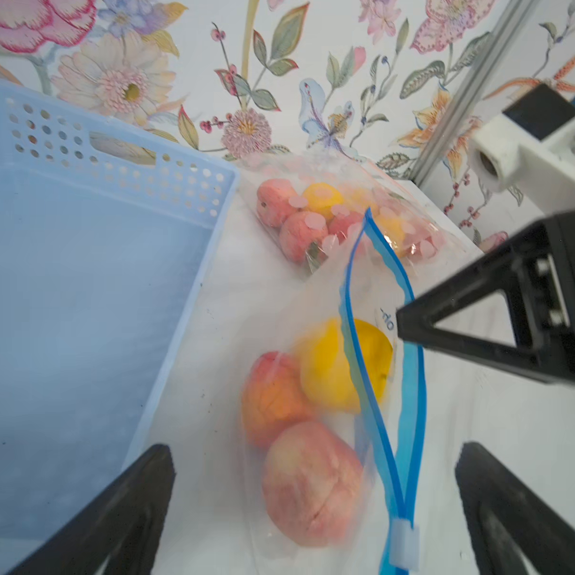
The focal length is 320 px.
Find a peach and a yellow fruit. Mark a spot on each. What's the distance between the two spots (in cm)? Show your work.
Peach: at (313, 468), depth: about 18.3 cm
Yellow fruit: at (328, 388), depth: about 21.1 cm
Gap in the image plane: about 3.5 cm
Depth gap = 21.1 - 18.3 = 2.8 cm
Total distance = sqrt(gap in the image plane^2 + depth gap^2) = sqrt(3.5^2 + 2.8^2) = 4.5 cm
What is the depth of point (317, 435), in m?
0.196
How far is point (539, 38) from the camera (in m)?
0.610
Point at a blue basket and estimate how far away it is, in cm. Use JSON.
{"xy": [41, 220], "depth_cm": 32.1}
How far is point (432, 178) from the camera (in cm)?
82.2
